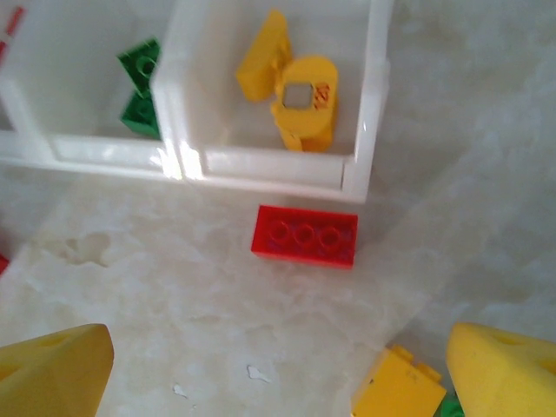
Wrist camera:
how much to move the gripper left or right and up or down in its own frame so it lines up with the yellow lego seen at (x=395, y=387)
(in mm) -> Right 59 millimeters, down 82 millimeters.
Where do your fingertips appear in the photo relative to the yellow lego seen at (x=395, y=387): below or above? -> Above.
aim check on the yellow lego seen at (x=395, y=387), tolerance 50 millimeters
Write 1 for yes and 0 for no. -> 0
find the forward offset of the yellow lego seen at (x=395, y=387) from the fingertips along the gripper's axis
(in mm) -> Approximately 47 millimeters.
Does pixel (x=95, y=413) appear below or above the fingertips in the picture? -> Below.
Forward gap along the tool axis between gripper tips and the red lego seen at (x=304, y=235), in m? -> Approximately 0.119 meters.
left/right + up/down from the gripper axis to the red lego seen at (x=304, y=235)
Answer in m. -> Right 0.016 meters, down 0.035 meters.
